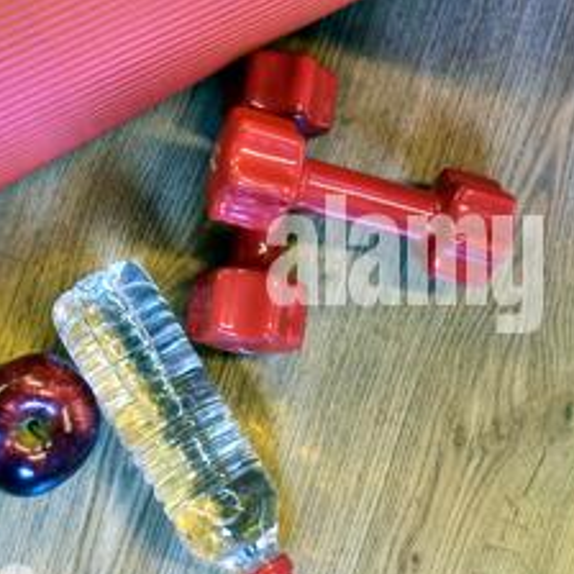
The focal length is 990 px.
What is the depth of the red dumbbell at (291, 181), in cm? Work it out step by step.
Opposite edges: (214, 154), (494, 238)
Physical size ≈ 18.4 cm
Size in pixels = sqrt((494 - 214)^2 + (238 - 154)^2) = 292 px
Distance = focal length * physical size / size in pixels = 990 * 18.4 / 292 = 62.4 cm
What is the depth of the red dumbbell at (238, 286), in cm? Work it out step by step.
Opposite edges: (284, 48), (240, 355)
Physical size ≈ 20.1 cm
Size in pixels = sqrt((284 - 240)^2 + (355 - 48)^2) = 310 px
Distance = focal length * physical size / size in pixels = 990 * 20.1 / 310 = 64.2 cm
